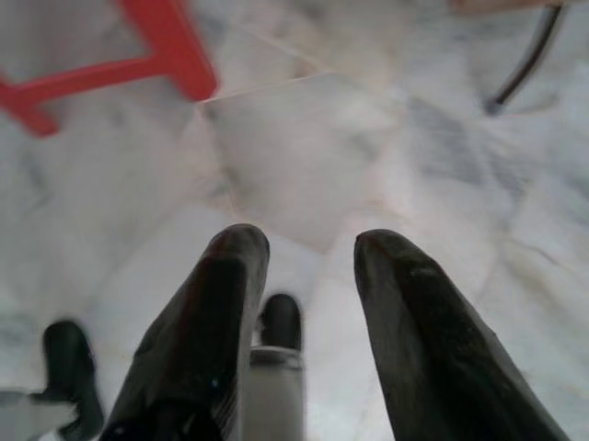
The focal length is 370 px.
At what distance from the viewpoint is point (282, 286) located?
0.648 metres

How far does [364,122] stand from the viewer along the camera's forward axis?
0.688 meters

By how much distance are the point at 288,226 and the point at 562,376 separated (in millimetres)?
555

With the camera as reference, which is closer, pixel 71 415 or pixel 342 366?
pixel 71 415

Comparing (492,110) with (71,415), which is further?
(492,110)

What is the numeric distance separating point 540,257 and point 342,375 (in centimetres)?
41.9

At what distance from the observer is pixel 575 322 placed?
66.4cm

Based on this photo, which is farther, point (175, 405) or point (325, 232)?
point (325, 232)

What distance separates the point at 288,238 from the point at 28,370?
48.8cm

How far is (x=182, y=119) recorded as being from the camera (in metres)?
0.668

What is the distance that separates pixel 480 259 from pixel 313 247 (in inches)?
12.03

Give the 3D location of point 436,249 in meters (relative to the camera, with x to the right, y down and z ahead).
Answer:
(0.258, 0.058, 0.667)

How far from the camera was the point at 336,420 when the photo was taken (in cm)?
63.0

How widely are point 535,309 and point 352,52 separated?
590mm

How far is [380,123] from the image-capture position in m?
0.690

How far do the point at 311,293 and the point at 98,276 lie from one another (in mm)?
367

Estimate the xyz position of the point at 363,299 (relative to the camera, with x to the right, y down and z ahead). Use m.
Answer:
(0.018, 0.021, 0.095)

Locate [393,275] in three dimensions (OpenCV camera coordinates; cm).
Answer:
(2.0, 1.2, 7.4)

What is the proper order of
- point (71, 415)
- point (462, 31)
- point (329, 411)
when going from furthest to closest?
point (462, 31)
point (329, 411)
point (71, 415)

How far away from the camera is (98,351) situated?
2.048 feet

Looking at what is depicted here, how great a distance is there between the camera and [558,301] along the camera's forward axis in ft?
2.188

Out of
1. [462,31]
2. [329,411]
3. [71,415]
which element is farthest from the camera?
[462,31]

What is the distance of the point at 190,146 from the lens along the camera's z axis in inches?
26.10
